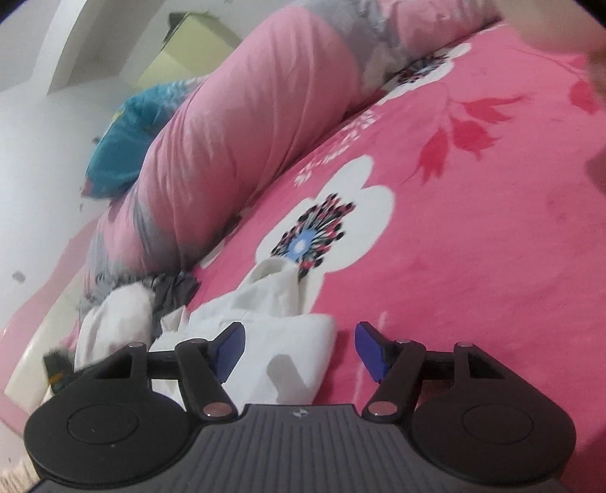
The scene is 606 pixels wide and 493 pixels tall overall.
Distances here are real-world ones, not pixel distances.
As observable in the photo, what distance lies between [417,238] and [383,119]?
0.887 feet

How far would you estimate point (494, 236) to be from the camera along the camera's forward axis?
12.6 cm

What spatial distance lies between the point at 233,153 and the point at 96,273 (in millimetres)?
522

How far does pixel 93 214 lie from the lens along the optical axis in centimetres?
131.4

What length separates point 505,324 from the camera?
0.310ft

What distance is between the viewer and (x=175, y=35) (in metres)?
1.331

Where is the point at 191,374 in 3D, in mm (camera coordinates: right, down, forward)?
(-31, 31, 71)

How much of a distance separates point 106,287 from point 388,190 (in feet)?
2.290

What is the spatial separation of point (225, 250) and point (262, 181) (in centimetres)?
15.9

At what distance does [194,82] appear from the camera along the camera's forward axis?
63.8 cm

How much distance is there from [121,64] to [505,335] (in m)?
3.059

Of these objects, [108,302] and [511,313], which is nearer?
[511,313]

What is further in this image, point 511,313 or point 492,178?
point 492,178

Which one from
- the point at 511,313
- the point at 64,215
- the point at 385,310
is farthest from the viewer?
the point at 64,215

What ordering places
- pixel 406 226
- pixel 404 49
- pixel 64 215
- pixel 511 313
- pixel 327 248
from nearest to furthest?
pixel 511 313, pixel 406 226, pixel 327 248, pixel 404 49, pixel 64 215

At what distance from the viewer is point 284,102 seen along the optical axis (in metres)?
0.426

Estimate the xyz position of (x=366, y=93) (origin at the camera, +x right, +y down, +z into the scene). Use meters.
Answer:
(0.118, -0.309, 0.450)

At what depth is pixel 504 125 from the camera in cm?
16.3

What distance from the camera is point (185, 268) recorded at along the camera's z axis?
672 mm

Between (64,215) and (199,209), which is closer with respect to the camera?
(199,209)

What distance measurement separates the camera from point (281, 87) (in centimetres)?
41.0

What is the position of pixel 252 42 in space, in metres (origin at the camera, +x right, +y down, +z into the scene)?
(-0.090, -0.394, 0.395)

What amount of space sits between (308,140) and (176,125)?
0.260 meters
